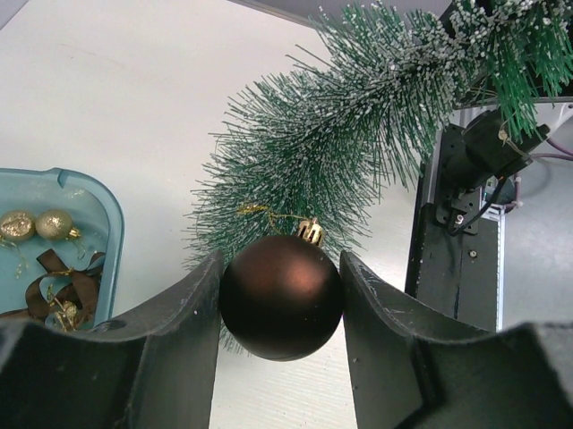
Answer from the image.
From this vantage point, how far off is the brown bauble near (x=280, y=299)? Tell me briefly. Measured from the camera, the brown bauble near (x=280, y=299) is 11.9 cm away.
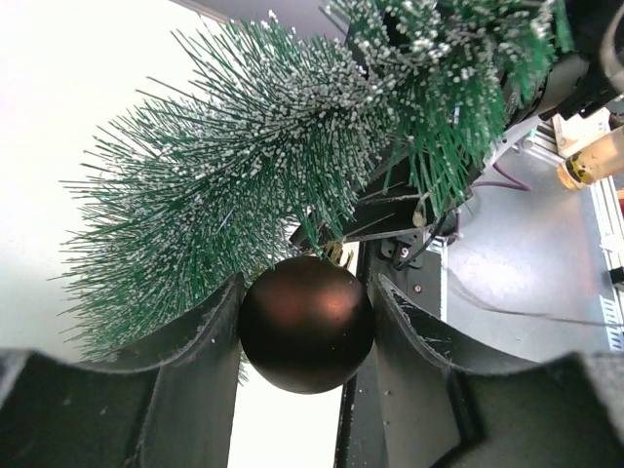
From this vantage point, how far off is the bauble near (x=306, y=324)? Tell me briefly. Measured from the camera, the bauble near (x=306, y=324) is 11.9 cm away.
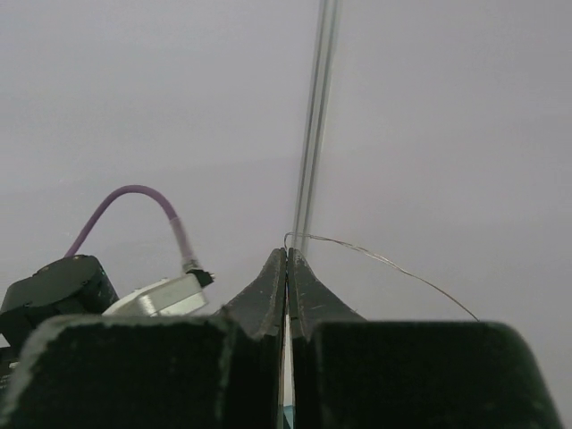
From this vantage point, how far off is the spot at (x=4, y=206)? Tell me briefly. Measured from the camera, the spot at (x=4, y=206) is 51.4 cm away.
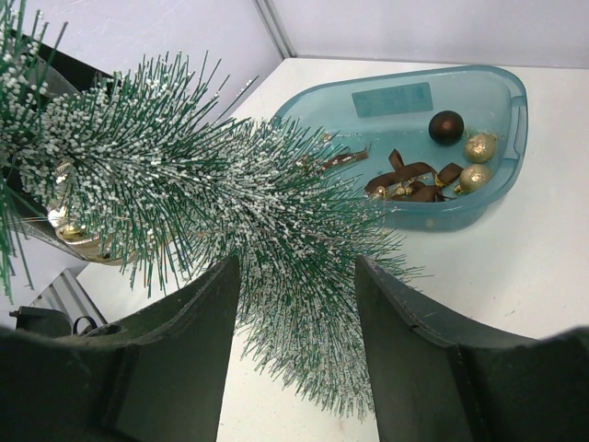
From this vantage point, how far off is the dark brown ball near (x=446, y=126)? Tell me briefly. Measured from the camera, the dark brown ball near (x=446, y=126) is 49.8 cm away.
